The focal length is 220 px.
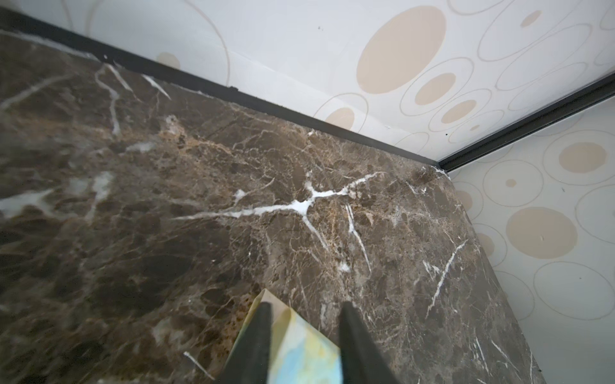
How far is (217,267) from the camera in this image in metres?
0.14

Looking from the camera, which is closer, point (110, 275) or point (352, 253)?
point (110, 275)

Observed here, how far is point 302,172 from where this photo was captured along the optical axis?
0.22 meters

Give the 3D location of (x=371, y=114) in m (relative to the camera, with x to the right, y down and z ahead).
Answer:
(0.106, -0.116, 0.343)

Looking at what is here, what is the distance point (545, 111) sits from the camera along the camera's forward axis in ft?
1.47

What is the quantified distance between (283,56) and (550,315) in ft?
2.28

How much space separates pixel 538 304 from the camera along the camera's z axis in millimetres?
466

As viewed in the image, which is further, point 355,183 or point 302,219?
point 355,183

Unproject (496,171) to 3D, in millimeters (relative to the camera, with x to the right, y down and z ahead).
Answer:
(469, -48, 526)

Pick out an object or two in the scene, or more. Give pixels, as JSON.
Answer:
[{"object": "cloth", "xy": [299, 346]}]

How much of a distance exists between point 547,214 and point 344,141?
50.8 centimetres

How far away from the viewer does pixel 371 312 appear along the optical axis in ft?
0.66

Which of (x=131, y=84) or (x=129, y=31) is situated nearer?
(x=131, y=84)

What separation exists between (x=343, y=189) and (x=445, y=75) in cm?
22.6

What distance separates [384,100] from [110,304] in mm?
354

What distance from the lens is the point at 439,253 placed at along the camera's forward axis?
0.34 metres

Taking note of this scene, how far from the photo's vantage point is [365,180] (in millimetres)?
285

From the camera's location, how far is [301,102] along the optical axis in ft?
0.90
